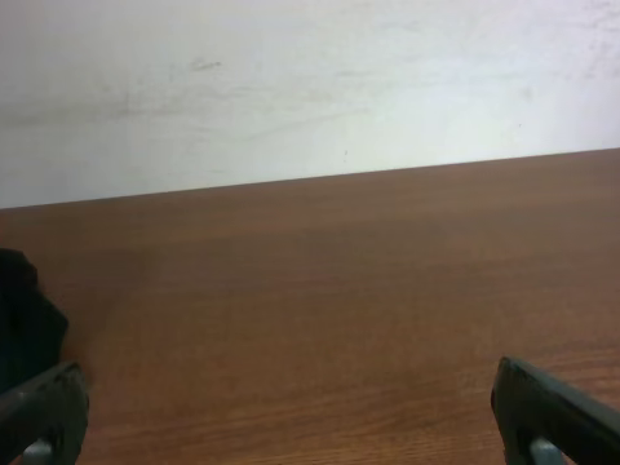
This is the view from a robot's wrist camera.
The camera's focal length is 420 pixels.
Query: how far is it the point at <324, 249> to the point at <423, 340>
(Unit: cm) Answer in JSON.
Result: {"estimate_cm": 15.8}
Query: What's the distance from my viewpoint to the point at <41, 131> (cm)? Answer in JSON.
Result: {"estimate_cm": 54.6}
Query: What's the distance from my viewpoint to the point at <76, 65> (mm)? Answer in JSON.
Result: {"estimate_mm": 519}
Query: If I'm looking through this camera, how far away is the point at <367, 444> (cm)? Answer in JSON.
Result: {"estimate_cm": 26.1}
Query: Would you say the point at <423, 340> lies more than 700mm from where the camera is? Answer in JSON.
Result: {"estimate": false}
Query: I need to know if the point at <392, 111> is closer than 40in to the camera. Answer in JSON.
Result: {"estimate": true}
